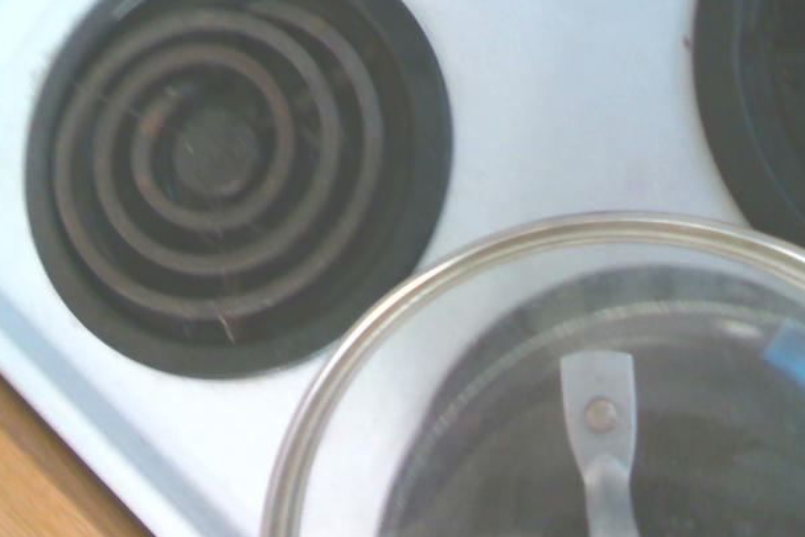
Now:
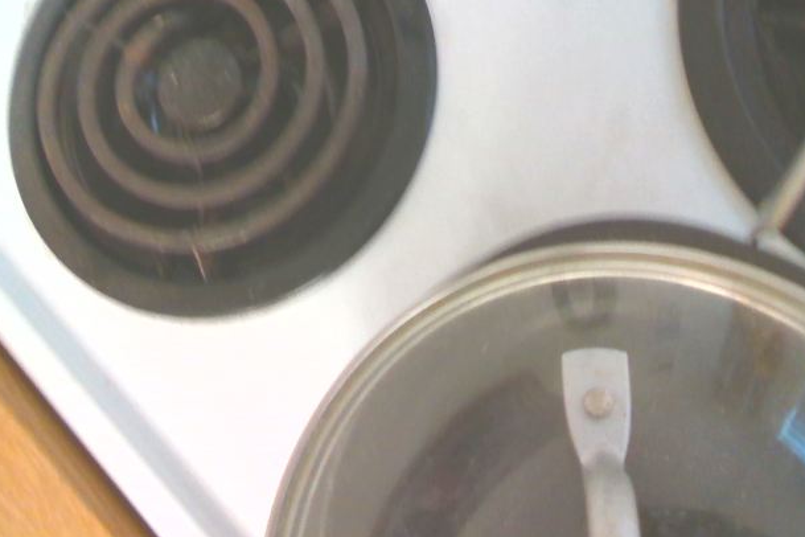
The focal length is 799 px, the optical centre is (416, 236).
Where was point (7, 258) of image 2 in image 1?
[34, 333]
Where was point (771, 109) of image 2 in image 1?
[790, 161]
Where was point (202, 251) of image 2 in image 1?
[229, 318]
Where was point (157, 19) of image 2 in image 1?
[169, 89]
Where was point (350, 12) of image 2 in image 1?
[363, 75]
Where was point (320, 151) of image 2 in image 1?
[340, 217]
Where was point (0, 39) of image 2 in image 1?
[11, 110]
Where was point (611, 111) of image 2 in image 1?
[629, 165]
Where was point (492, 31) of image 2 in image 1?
[505, 87]
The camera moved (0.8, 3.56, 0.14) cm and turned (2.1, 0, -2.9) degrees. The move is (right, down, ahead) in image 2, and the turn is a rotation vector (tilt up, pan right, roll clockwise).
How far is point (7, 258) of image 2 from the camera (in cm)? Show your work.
In image 1: (34, 333)
Lens distortion: small
Corrected for the turn = (34, 333) rotated by (-2.1, 0, 2.9) degrees = (27, 343)
Disparity in y = 343 - 258 = 85 px
Pixels from centre = 343 - 236 = 107 px
Depth = (focal length * move down - pixels from centre * move ahead) / disparity = (799 * 3.56 - 107 * 0.14) / 85 = (2844.44 - 14.98) / 85 = 2829.46 / 85 = 33.3 cm
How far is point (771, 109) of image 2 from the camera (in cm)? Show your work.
In image 1: (790, 161)
Lens distortion: small
Corrected for the turn = (790, 161) rotated by (-2.1, 0, 2.9) degrees = (792, 209)
Disparity in y = 209 - 109 = 100 px
Pixels from centre = 209 - 236 = -27 px
Depth = (focal length * move down - pixels from centre * move ahead) / disparity = (799 * 3.56 - (-27) * 0.14) / 100 = (2844.44 - (-3.78)) / 100 = 2848.22 / 100 = 28.5 cm
